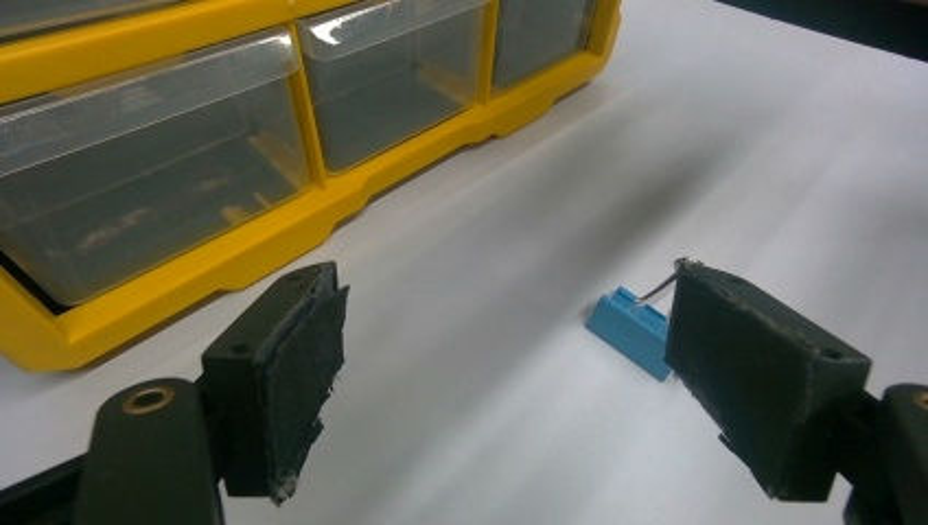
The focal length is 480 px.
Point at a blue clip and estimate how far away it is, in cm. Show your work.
Position in the image: (627, 322)
Edge pixels: (622, 354), (653, 311)
Size in the image = √((653 − 622)² + (354 − 311)²) = 53 px
Real size ≈ 2.4 cm
Depth = focal length × real size / size in the image = 480 × 2.4 / 53 = 21.7 cm
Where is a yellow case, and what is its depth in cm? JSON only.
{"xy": [49, 342], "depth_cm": 17.3}
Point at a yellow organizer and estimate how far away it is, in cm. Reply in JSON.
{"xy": [213, 121], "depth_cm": 18.2}
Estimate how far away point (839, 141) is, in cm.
34.2
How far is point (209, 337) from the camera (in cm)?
20.9
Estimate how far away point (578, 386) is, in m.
0.203
